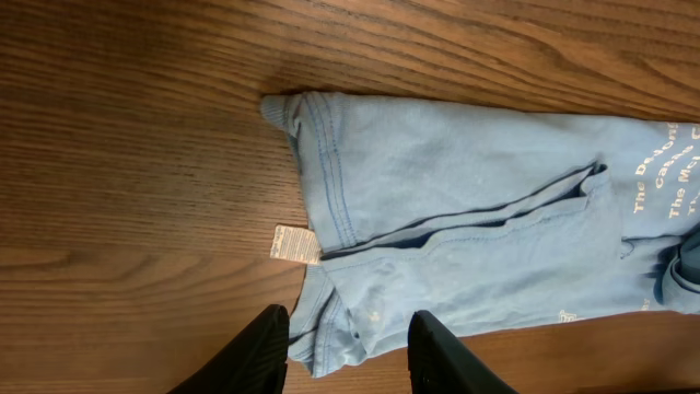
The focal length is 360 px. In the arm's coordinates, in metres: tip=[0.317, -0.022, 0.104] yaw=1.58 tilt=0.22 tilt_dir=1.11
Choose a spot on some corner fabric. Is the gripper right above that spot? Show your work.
Corner fabric: at (501, 218)
Going straight down, the gripper lands at: (311, 163)
Offset right in the image ≈ 0.117 m
Offset up in the image ≈ -0.047 m
Image right, in the arm's axes = (cos(yaw), sin(yaw)) = (cos(1.58), sin(1.58)) = (-0.009, 1.000)
Image up, in the arm's axes = (-sin(yaw), cos(yaw)) = (-1.000, -0.009)
Move = offset right × image right + offset up × image up = 0.117 × (-0.009, 1.000) + (-0.047) × (-1.000, -0.009) = (0.046, 0.117) m
Goal = tip + move = (0.317, -0.022) + (0.046, 0.117) = (0.363, 0.095) m
Length of the move = √(0.046² + 0.117²) = 0.126 m
Lined up (within 0.02 m)? 0.126 ≥ 0.02, so no
